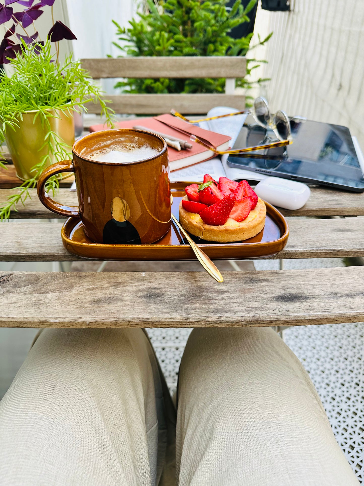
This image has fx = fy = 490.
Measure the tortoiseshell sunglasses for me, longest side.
0.163 m.
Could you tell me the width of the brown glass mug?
0.108 m.
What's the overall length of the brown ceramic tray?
0.196 m.
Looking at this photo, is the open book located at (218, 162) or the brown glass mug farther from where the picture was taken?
The open book.
